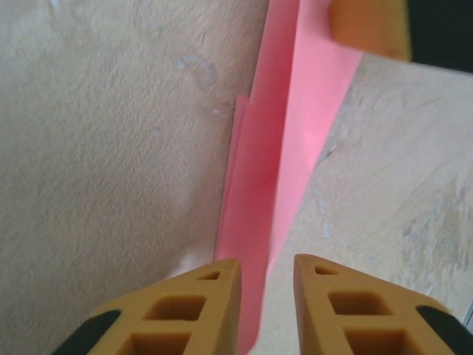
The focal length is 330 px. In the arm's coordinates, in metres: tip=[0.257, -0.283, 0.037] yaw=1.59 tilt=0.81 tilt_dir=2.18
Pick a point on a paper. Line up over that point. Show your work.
Paper: at (282, 160)
Spot straight below the gripper: (222, 250)
Offset right in the image: about 0.026 m
Offset up in the image: about 0.030 m
Image right, in the arm's axes = (cos(yaw), sin(yaw)) = (cos(1.59), sin(1.59)) = (-0.019, 1.000)
Image up, in the arm's axes = (-sin(yaw), cos(yaw)) = (-1.000, -0.019)
Move = offset right * image right + offset up * image up = 0.026 * (-0.019, 1.000) + 0.030 * (-1.000, -0.019) = (-0.030, 0.025) m
Goal = tip + move = (0.257, -0.283) + (-0.030, 0.025) = (0.227, -0.258) m
Length of the move = sqrt((-0.030)^2 + 0.025^2) = 0.039 m
Lined up already (within 0.02 m)? 0.039 >= 0.02, so no
